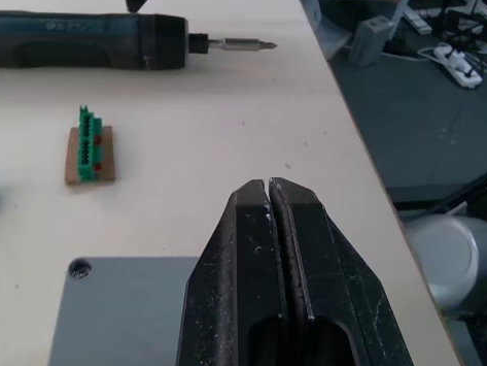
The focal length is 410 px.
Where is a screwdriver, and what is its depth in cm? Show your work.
Pixel: (7, 39)
Opposite edges: (104, 15), (104, 66)
Span in the image = 66 - 15 = 51 px
Actual span ≈ 3.6 cm
Distance = focal length × actual span / span in the image = 410 × 3.6 / 51 = 28.9 cm
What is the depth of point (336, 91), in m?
0.317
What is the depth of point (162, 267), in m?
0.152
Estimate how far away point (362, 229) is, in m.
0.237
